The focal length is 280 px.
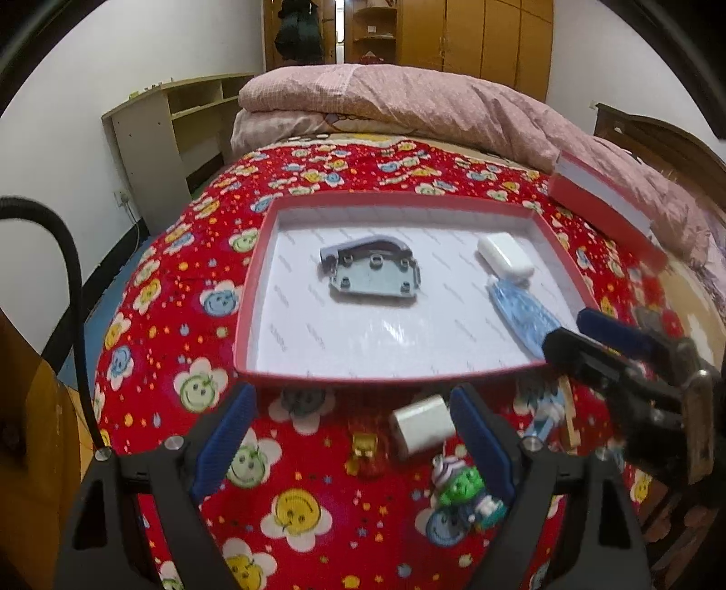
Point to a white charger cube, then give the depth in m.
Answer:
(422, 429), 0.131 m

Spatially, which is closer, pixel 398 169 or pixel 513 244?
pixel 513 244

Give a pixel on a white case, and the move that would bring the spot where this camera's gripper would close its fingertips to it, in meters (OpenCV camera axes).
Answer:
[506, 255], offset (0.134, -0.082, 0.080)

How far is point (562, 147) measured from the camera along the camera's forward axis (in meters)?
0.506

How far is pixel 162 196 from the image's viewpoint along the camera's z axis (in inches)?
40.50

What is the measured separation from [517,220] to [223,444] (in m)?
0.320

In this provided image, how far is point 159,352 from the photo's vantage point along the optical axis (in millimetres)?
172

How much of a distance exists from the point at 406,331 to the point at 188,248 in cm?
22.2

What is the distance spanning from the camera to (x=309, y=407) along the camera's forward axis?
0.160 m

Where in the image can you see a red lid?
[604,200]

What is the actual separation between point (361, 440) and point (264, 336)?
95mm

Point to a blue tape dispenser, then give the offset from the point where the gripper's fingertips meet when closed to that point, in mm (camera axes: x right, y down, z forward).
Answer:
(522, 313), offset (134, -32, 57)

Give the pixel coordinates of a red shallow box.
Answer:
(313, 376)

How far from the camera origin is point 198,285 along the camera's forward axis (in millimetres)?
210

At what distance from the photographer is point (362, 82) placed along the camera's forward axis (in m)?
0.563

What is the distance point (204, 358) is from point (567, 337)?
21.6 centimetres

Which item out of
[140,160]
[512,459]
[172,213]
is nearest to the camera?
[512,459]

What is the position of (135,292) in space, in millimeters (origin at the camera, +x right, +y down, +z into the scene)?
(-212, -18, 213)

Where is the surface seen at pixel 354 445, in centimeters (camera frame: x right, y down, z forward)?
(0.2, 7.2, 13.6)

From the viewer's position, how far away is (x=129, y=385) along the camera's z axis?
155 millimetres

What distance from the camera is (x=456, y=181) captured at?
1.215ft

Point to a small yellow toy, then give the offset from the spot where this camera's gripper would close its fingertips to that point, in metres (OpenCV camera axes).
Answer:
(363, 449), offset (0.007, 0.039, 0.004)

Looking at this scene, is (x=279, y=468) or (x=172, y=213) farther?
(x=172, y=213)
